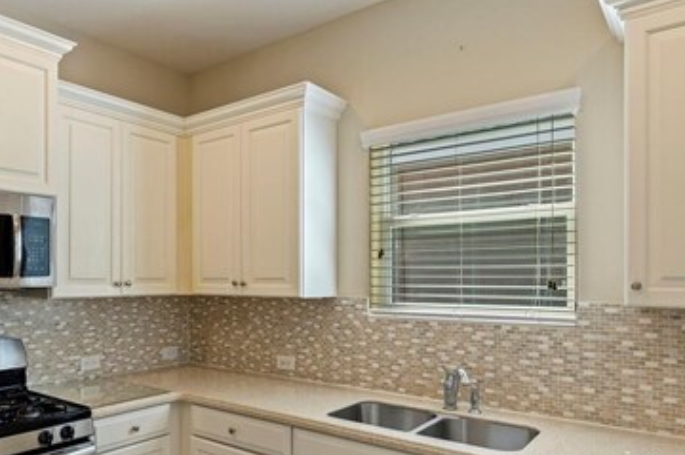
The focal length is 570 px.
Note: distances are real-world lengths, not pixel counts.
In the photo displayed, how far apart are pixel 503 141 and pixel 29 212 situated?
202cm

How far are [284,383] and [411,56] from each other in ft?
5.66

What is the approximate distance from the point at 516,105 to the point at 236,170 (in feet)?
4.36

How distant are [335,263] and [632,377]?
4.39ft

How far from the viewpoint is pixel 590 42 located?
95.0 inches

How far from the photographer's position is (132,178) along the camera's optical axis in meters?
2.86

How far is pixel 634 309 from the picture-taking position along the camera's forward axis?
88.0 inches

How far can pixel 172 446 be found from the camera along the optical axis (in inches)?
101

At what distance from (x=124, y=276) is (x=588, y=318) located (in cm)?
208

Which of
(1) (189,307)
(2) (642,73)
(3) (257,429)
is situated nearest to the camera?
(2) (642,73)

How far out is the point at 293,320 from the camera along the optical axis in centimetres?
303

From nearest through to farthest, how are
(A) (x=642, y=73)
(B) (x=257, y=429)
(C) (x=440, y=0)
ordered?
1. (A) (x=642, y=73)
2. (B) (x=257, y=429)
3. (C) (x=440, y=0)

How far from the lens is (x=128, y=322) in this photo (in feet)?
9.99

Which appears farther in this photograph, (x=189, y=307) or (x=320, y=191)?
(x=189, y=307)

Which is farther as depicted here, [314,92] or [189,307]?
[189,307]

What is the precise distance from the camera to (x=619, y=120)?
7.62 ft

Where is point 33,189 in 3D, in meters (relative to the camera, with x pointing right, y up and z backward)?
(-1.31, 0.16, -2.24)

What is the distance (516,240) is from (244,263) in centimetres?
127

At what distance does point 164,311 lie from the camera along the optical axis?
3.28 m

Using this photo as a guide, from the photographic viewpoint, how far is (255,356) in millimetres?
3157

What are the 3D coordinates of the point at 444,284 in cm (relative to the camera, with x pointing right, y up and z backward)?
(44, -27, -267)

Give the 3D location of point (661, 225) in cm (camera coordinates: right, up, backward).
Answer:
(95, -1, -192)

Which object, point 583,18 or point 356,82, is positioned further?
point 356,82
